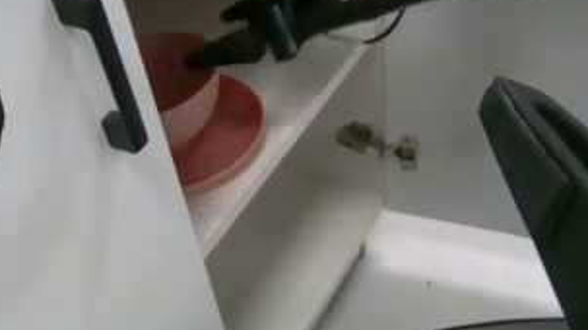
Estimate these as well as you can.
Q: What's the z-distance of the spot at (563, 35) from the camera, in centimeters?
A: Estimated at 68.8 cm.
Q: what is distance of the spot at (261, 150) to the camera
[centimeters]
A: It's 60.1 cm away.
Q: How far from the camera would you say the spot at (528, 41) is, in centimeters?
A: That's 70.4 cm.
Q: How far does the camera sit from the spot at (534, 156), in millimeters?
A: Depth: 120 mm.
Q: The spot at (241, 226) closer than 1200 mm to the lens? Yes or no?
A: yes
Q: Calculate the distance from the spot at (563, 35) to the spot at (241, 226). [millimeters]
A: 456 mm or so.
